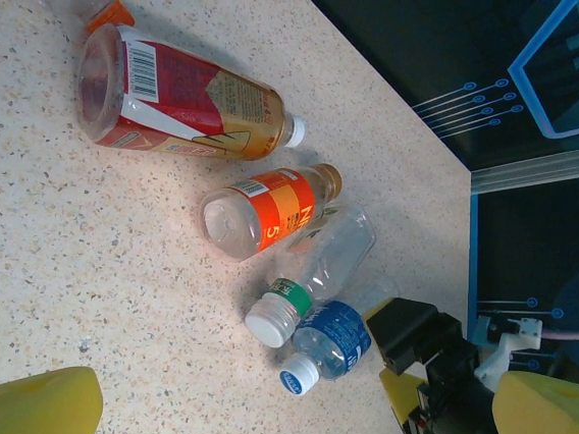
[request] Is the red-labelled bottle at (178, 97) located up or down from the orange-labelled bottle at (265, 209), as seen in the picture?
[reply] up
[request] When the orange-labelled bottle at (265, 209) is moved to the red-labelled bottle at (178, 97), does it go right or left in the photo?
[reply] left
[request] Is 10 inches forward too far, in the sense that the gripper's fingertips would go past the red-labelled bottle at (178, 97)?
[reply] yes
